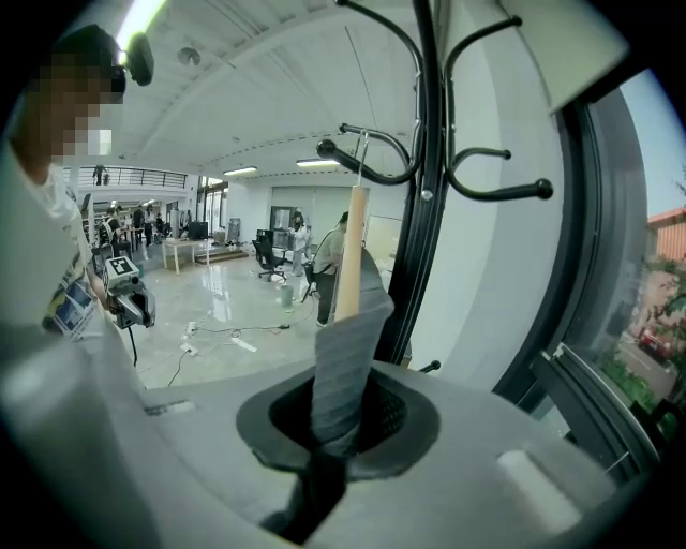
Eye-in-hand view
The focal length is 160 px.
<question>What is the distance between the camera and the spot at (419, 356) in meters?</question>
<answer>0.67</answer>
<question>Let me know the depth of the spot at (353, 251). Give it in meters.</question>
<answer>0.11</answer>
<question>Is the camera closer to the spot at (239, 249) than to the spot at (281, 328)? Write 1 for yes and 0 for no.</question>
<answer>0</answer>
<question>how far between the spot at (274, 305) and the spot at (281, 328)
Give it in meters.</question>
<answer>0.64</answer>
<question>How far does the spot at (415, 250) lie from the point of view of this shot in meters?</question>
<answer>0.19</answer>
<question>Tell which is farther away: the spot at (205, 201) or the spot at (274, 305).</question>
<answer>spot at (205, 201)</answer>
